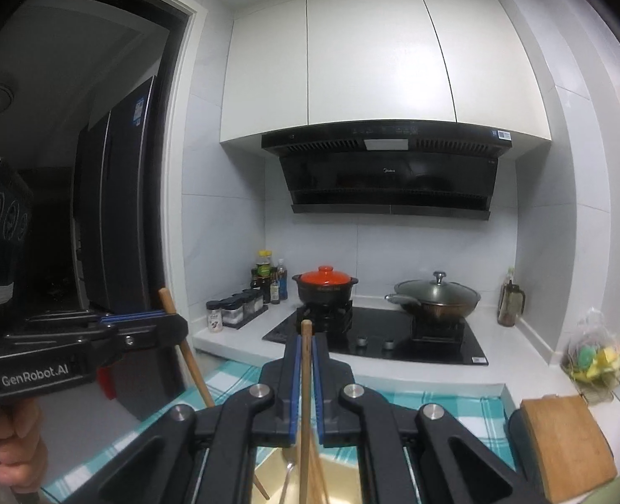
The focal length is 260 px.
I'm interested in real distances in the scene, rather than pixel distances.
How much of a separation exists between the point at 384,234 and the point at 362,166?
34.2cm

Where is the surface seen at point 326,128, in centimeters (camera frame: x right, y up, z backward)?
(5.6, 42.2, -80.9)

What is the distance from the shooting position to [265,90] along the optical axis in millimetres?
852

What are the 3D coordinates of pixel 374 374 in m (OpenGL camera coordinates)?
(0.176, -0.327, -0.625)

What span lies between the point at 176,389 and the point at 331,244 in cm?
95.7

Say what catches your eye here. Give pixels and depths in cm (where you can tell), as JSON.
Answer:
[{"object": "cream box", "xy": [347, 484], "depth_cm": 26.9}, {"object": "metal spoon", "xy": [287, 484], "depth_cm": 27.9}, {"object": "wooden cutting board", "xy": [565, 447]}]

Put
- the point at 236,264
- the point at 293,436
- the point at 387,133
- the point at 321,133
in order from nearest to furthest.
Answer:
1. the point at 293,436
2. the point at 387,133
3. the point at 321,133
4. the point at 236,264

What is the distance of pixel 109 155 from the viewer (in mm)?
889

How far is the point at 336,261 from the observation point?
123.8 cm

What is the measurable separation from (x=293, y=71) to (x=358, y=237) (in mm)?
785

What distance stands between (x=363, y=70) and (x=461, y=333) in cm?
96.7

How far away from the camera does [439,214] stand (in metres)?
1.037

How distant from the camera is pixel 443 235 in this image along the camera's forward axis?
1.048 metres

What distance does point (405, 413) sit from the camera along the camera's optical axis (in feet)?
0.222

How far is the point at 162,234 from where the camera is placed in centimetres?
74.2

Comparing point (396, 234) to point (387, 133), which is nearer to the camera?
point (387, 133)

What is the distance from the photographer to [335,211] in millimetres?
1202
